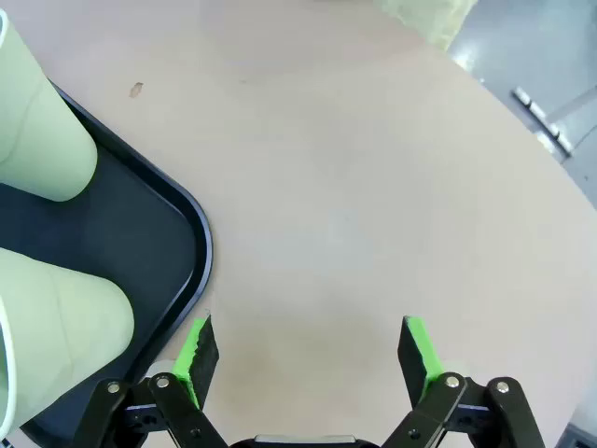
depth reading for the point at x=299, y=68 (metres) = 0.281
straight-line distance the point at x=340, y=224 to the point at x=434, y=128 (metres) = 0.134
nearer the camera, the point at x=433, y=125 or the point at x=550, y=34 = point at x=433, y=125
the point at x=434, y=128 distance from lens (metres) = 0.290
distance the point at x=550, y=34 to the point at x=299, y=68 (metres) = 2.580
the point at x=333, y=298 range from camera (metres) = 0.255
the point at x=457, y=126 camera range (metres) = 0.295
